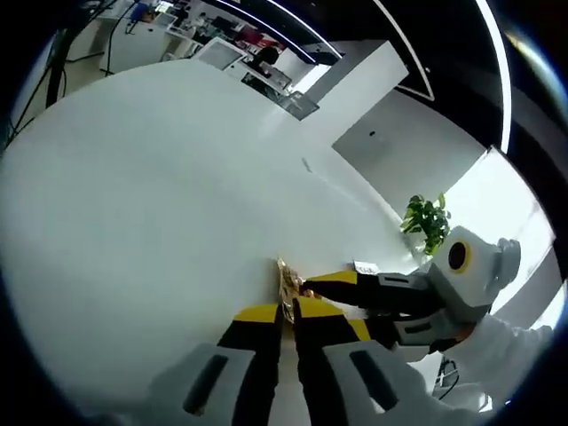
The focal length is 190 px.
Q: how far past point (216, 273) is point (405, 268), depth-wise
Use millimetres.
A: I'd say 397 millimetres.
Q: how far past point (230, 60) is point (290, 98), depth-wise
Use millimetres.
A: I'd say 756 millimetres.
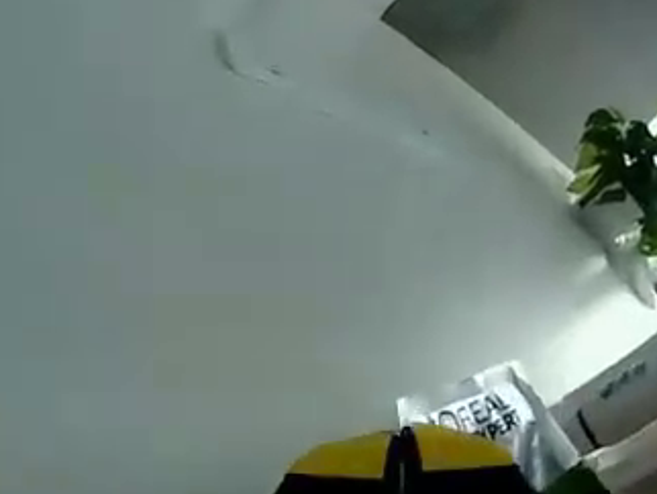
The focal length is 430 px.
Q: how far past point (47, 180) is point (388, 192), depth-wise
Use millimetres.
A: I'd say 156 millimetres.
Q: how far past point (98, 68) is point (494, 101), depth-wise
Use millimetres.
A: I'd say 2415 millimetres.
